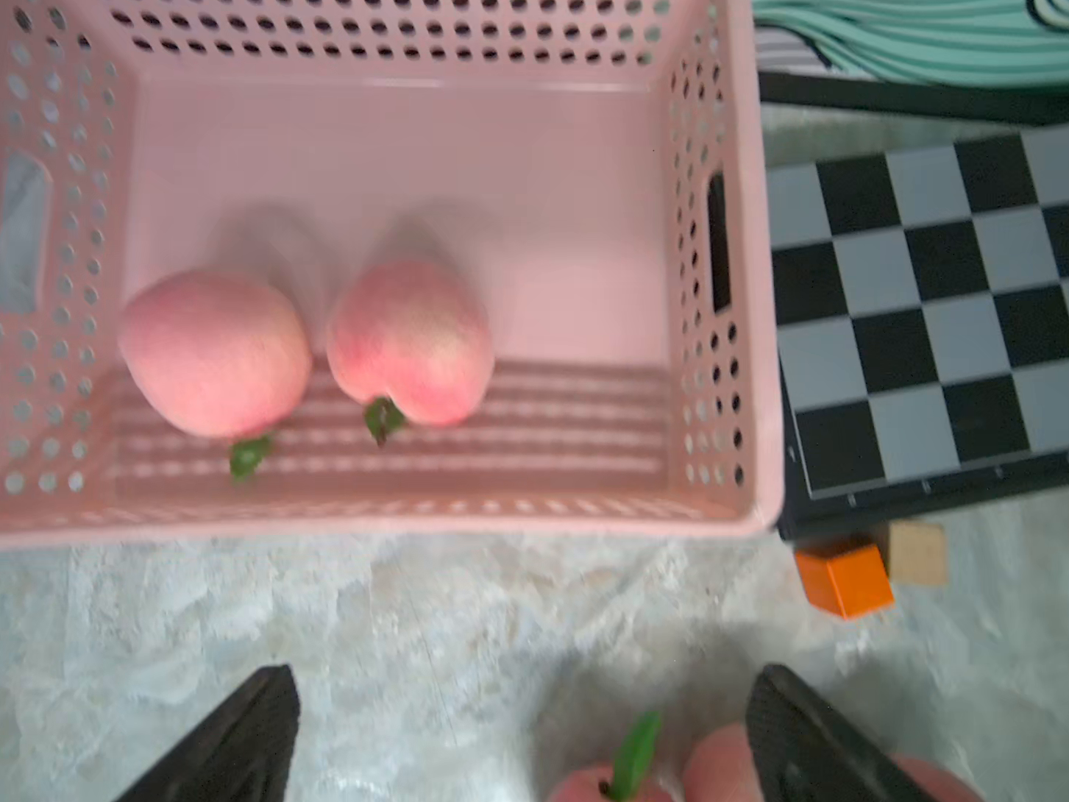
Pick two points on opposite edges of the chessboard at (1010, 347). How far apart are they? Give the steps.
Physical size ~ 17.6 cm
Endpoints: (979, 140), (1032, 489)
Size in the image = sqrt((1032 - 979)**2 + (489 - 140)**2) = 353 px
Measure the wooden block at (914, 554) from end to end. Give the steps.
Physical size ~ 3.0 cm
Endpoints: (914, 521), (914, 583)
Size in the image = 583 - 521 = 62 px
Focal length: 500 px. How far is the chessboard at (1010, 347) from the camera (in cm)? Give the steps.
Distance from the camera = focal length * physical size / size in the image = 500 * 17.6 / 353 = 24.9 cm
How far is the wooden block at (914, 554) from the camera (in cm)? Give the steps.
Distance from the camera = focal length * physical size / size in the image = 500 * 3.0 / 62 = 24.2 cm
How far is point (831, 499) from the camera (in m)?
0.246
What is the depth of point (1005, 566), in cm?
28.7
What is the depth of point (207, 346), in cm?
21.0
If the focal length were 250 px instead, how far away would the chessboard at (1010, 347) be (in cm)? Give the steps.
Distance from the camera = focal length * physical size / size in the image = 250 * 17.6 / 353 = 12.5 cm
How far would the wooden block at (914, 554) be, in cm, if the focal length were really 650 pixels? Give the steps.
Distance from the camera = focal length * physical size / size in the image = 650 * 3.0 / 62 = 31.5 cm
